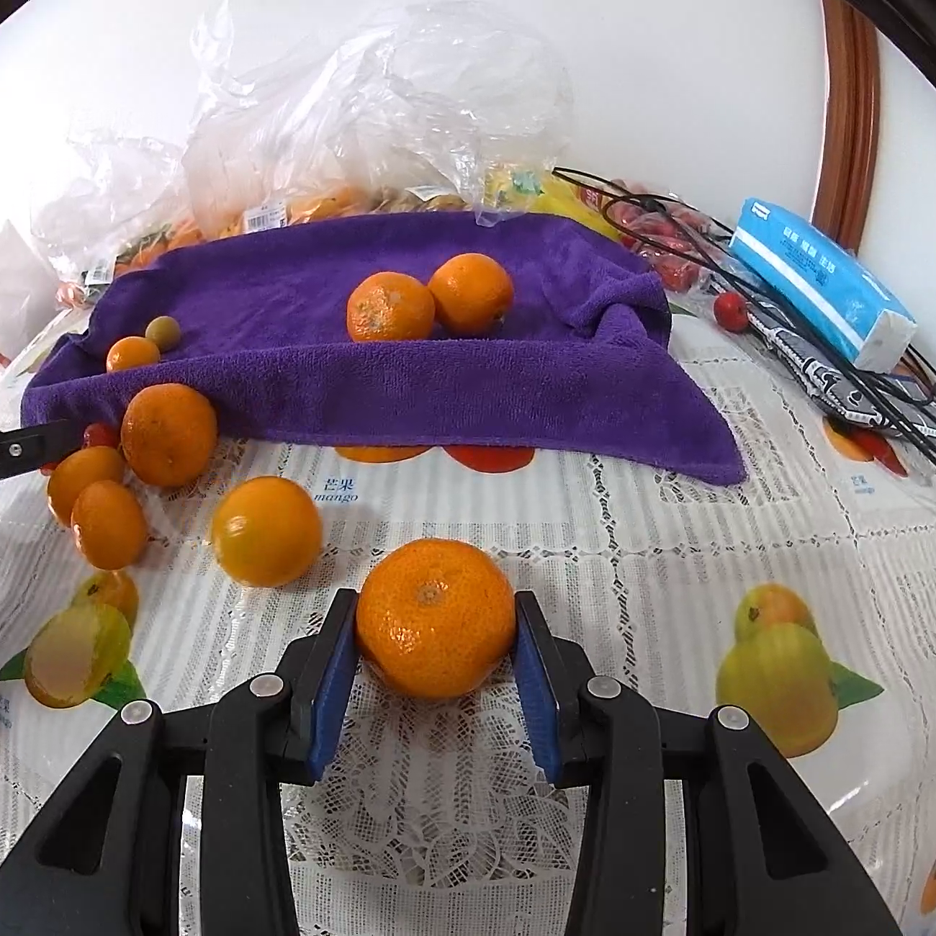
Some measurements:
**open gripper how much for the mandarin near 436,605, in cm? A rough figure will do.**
Roughly 4 centimeters.

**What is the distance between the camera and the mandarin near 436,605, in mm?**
Depth: 96 millimeters.

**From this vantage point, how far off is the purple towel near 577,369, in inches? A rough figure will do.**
The purple towel near 577,369 sits about 6 inches away.

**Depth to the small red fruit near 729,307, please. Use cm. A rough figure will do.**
It's 23 centimeters away.

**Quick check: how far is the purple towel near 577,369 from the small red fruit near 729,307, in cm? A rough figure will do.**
Close to 18 centimeters.

